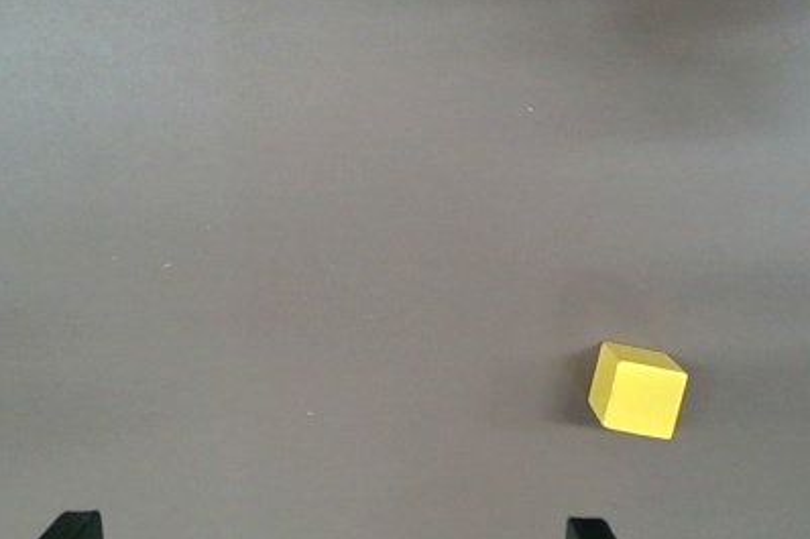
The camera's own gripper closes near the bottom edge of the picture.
Operator: Project the fingertip-to-block vector onto the approach axis: how long is it, in meters?
Robot: 0.36 meters
Operator: In the left-right direction, how far is the block from the fingers, in meters?
Robot: 0.18 meters to the right
